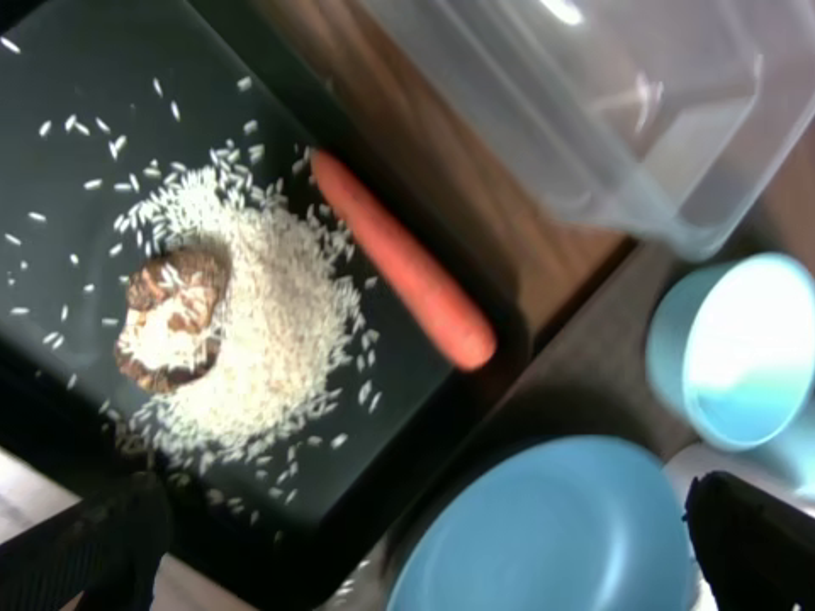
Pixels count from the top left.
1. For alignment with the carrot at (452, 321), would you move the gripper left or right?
right
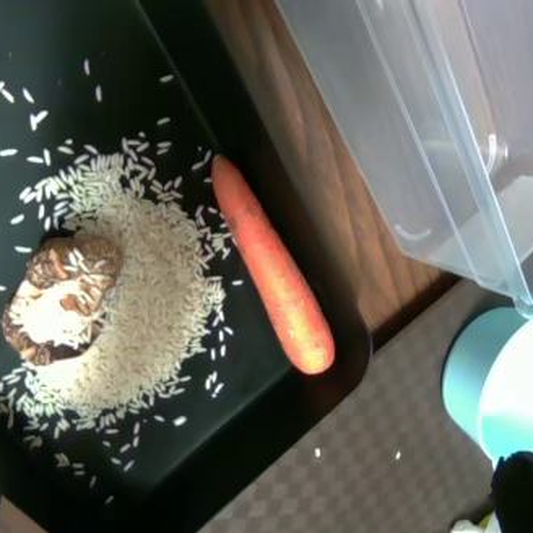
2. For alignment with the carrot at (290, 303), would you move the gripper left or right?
right
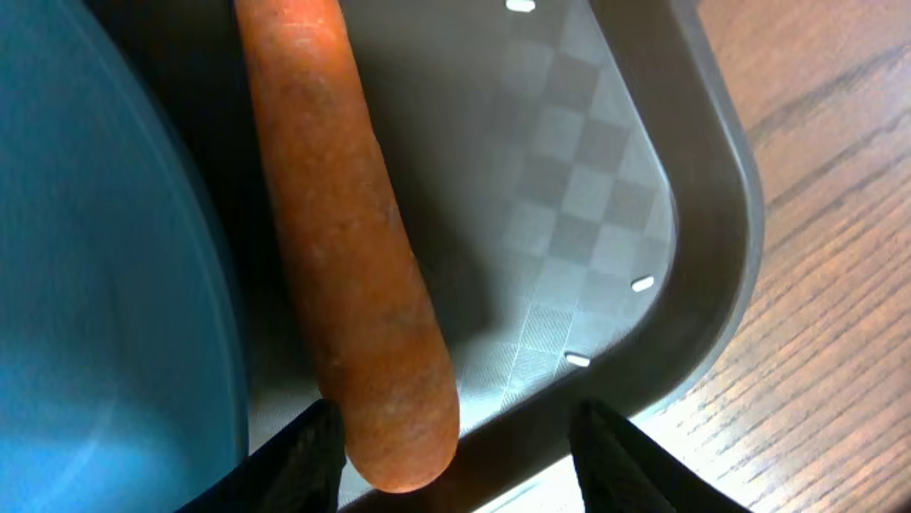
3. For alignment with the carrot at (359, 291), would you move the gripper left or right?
left
